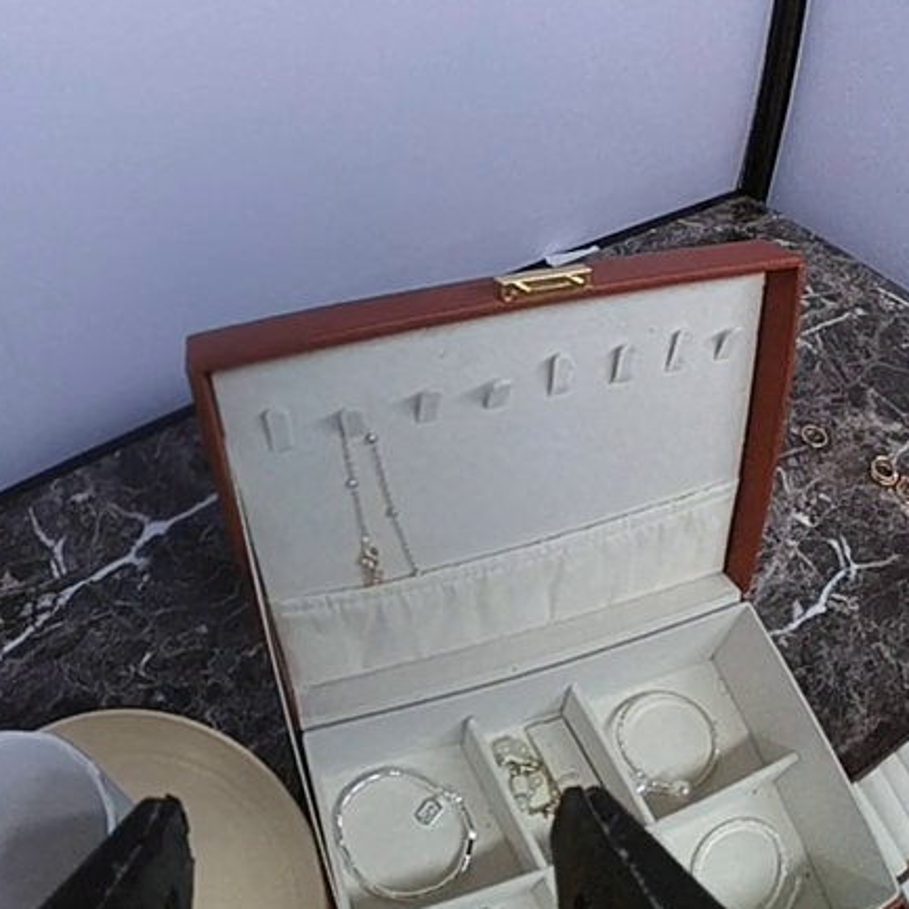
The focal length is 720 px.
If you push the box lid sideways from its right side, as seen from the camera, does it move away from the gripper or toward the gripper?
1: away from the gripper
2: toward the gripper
2
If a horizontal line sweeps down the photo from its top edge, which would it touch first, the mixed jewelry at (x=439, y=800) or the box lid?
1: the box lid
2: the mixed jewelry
1
